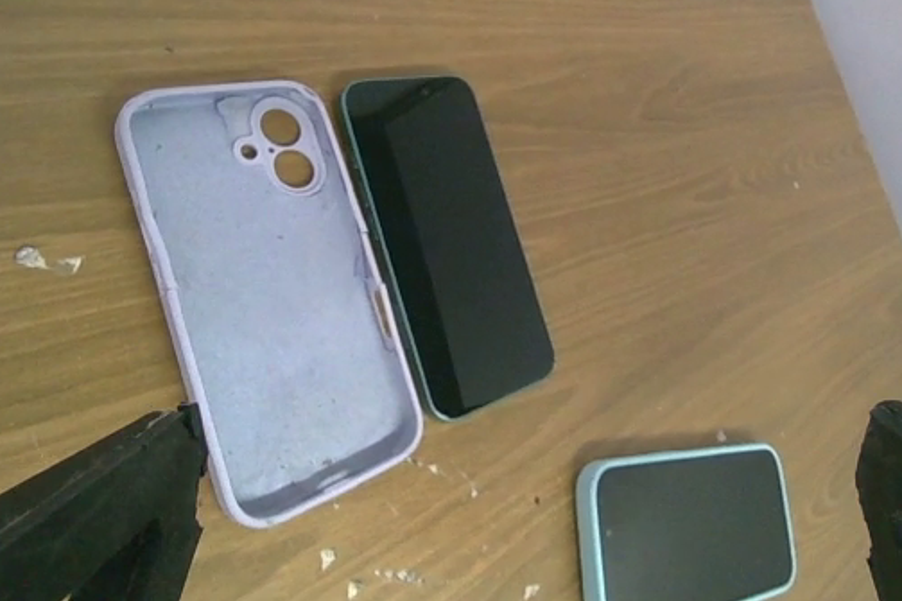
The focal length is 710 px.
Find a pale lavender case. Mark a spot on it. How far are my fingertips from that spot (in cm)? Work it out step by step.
Where the fingertips would meet: pixel (528, 451), depth: about 9.5 cm
Pale lavender case: pixel (277, 304), depth: about 25.3 cm
Ahead = object depth - fingertip depth = 25.3 - 9.5 = 15.8 cm
Right of the fingertips: about -8.9 cm
Down from the fingertips: about 0.4 cm
Straight-line distance = sqrt(ahead^2 + right^2 + down^2) = sqrt(15.8^2 + (-8.9)^2 + 0.4^2) = 18.1 cm
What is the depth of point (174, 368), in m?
0.229
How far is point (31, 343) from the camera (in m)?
0.206
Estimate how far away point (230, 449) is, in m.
0.230
